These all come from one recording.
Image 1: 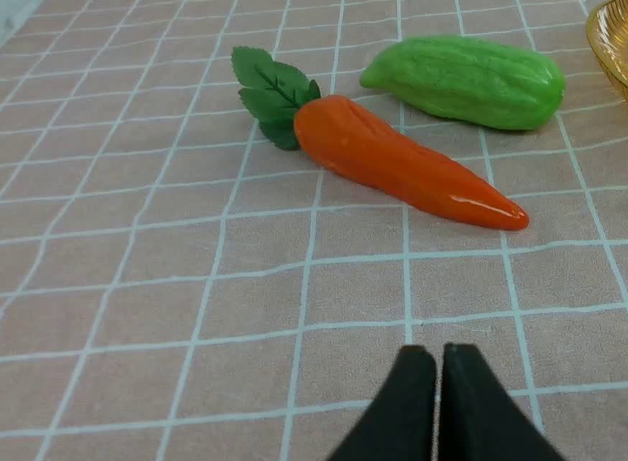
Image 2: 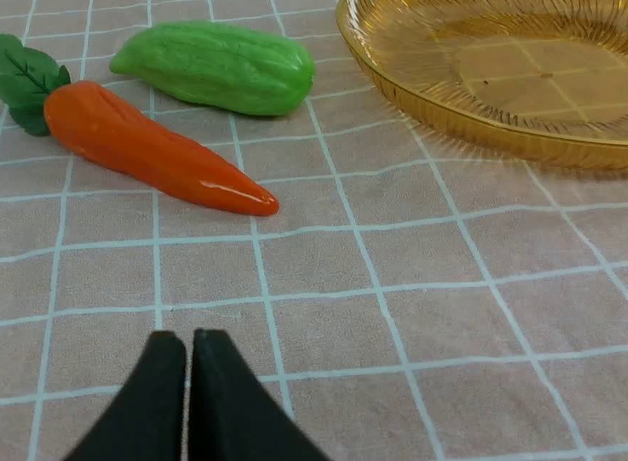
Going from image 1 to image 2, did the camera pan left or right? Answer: Right
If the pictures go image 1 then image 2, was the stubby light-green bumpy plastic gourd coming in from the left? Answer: No
